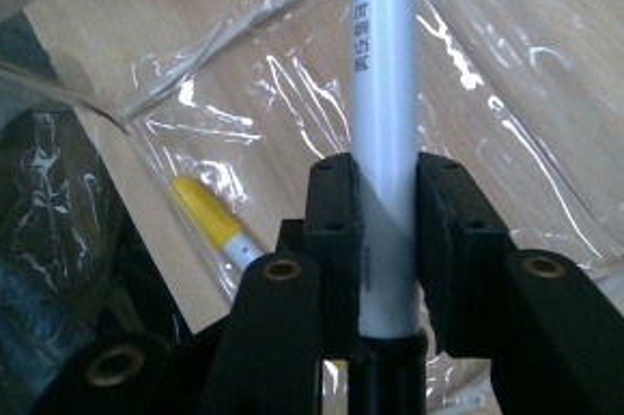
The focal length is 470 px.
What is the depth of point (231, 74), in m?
0.276
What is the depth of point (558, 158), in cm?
26.5
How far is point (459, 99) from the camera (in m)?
0.270
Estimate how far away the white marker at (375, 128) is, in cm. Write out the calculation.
Real size ≈ 1.5 cm
Endpoints: (351, 129), (416, 128)
Size in the image = sqrt((416 - 351)^2 + (129 - 128)^2) = 65 px
Depth = focal length * real size / size in the image = 470 * 1.5 / 65 = 10.8 cm
